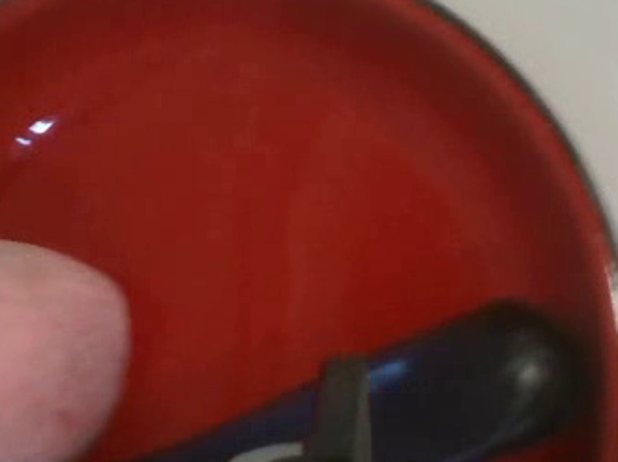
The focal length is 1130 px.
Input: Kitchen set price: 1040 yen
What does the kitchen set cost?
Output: 1040 yen
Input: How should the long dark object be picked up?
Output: Grip it gently across its narrow width, since its smooth surface could slip.
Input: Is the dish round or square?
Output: The dish is round.
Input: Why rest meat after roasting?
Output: Resting lets the juices settle back into the meat so it stays moist when cut.
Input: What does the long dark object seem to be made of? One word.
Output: Plastic
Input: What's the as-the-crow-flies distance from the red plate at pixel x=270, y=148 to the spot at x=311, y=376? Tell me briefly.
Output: Just about 7.0 centimetres.
